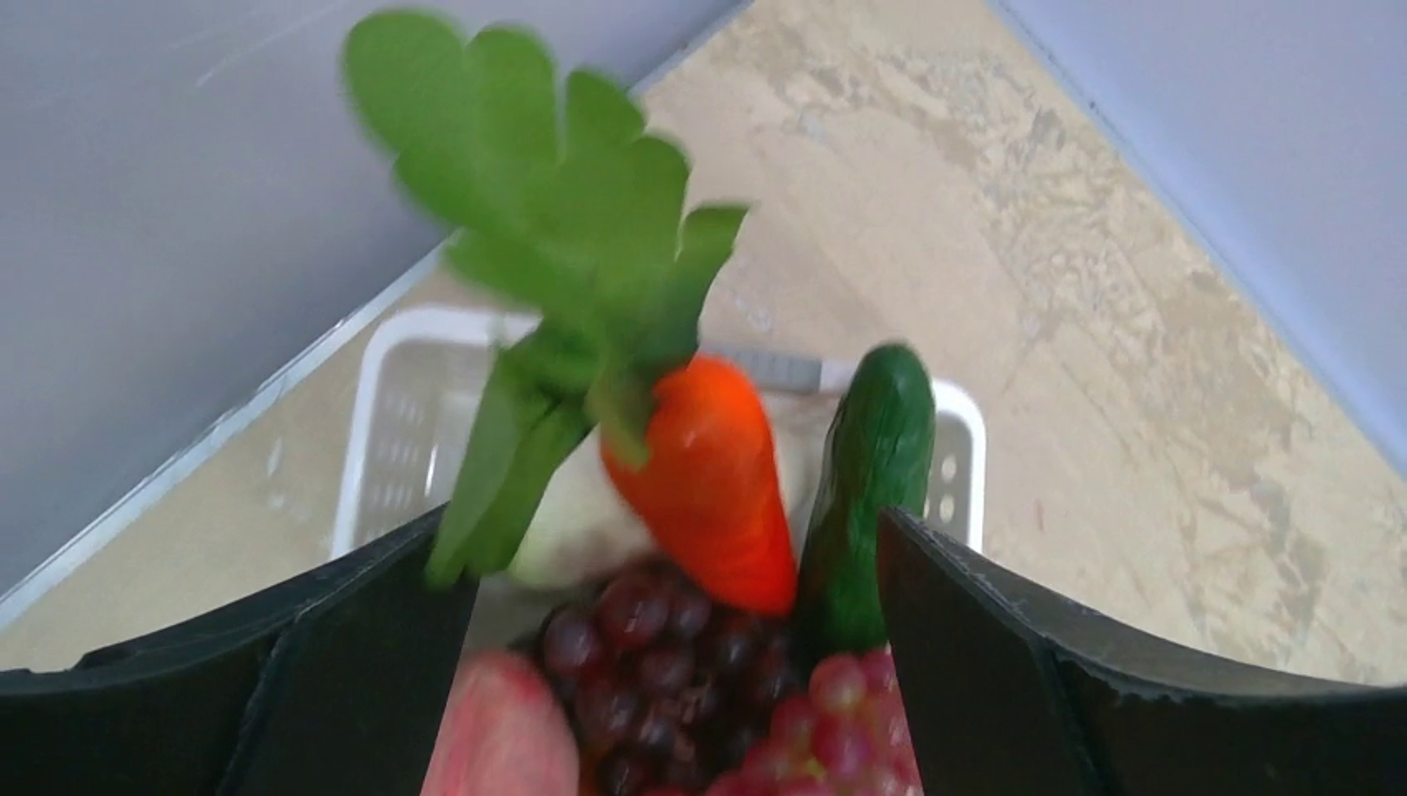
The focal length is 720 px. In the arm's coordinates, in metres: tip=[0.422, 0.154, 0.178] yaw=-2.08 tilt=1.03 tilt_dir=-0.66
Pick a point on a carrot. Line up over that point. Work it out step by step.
Carrot: at (701, 493)
Spot straight below the gripper: (645, 521)
Error right in the picture ~ 0.012 m
Error up in the picture ~ 0.007 m
Picture right, in the arm's axes = (cos(yaw), sin(yaw)) = (cos(-2.08), sin(-2.08)) = (-0.487, -0.873)
Picture up, in the arm's axes = (-sin(yaw), cos(yaw)) = (0.873, -0.487)
Move = error right * picture right + error up * picture up = 0.012 * (-0.487, -0.873) + 0.007 * (0.873, -0.487) = (0.000, -0.014) m
Goal = tip + move = (0.422, 0.154) + (0.000, -0.014) = (0.422, 0.140) m
Distance to move = sqrt(0.000**2 + (-0.014)**2) = 0.014 m
Lined up before moving (within 0.02 m)? 0.014 < 0.02, so yes
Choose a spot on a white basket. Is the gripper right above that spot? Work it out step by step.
White basket: at (427, 355)
Spot straight below the gripper: (645, 521)
Error right in the picture ~ -0.062 m
Error up in the picture ~ 0.050 m
Picture right, in the arm's axes = (cos(yaw), sin(yaw)) = (cos(-2.08), sin(-2.08)) = (-0.487, -0.873)
Picture up, in the arm's axes = (-sin(yaw), cos(yaw)) = (0.873, -0.487)
Move = error right * picture right + error up * picture up = -0.062 * (-0.487, -0.873) + 0.050 * (0.873, -0.487) = (0.074, 0.030) m
Goal = tip + move = (0.422, 0.154) + (0.074, 0.030) = (0.496, 0.184) m
Distance to move = sqrt(0.074**2 + 0.030**2) = 0.080 m
Lined up (within 0.02 m)? 0.080 >= 0.02, so no
